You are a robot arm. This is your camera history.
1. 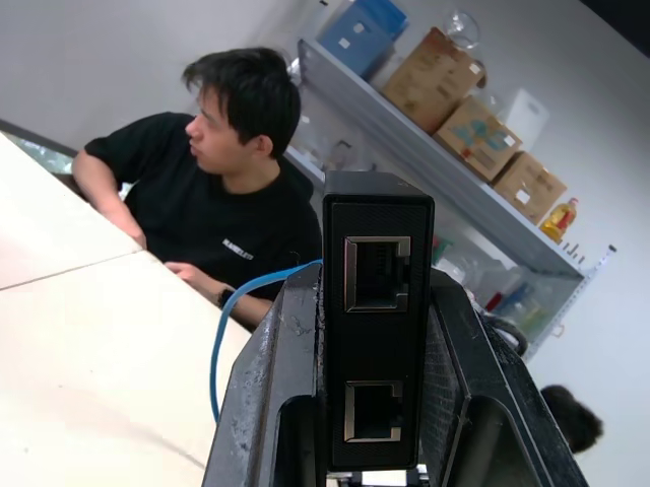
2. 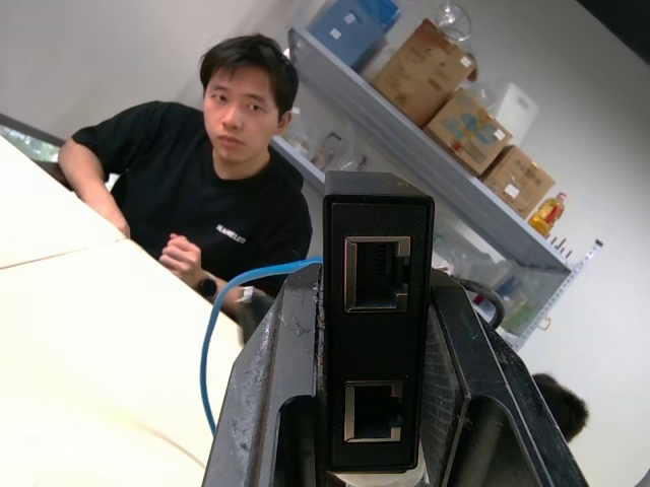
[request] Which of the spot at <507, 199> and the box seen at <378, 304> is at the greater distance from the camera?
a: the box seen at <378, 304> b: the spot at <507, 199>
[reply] b
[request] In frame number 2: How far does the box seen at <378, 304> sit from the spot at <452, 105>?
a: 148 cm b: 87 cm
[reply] a
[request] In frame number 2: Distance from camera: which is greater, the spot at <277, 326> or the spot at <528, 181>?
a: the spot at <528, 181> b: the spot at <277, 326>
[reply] a
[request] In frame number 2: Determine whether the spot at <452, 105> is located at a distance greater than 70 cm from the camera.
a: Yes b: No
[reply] a
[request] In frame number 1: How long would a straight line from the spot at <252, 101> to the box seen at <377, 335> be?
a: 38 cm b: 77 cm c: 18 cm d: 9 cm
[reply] b
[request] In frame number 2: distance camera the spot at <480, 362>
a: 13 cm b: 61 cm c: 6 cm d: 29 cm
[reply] c
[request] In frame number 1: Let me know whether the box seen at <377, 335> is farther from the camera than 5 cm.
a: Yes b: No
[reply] a
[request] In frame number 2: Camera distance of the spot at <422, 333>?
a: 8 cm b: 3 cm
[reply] a
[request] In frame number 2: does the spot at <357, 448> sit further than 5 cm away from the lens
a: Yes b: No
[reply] a
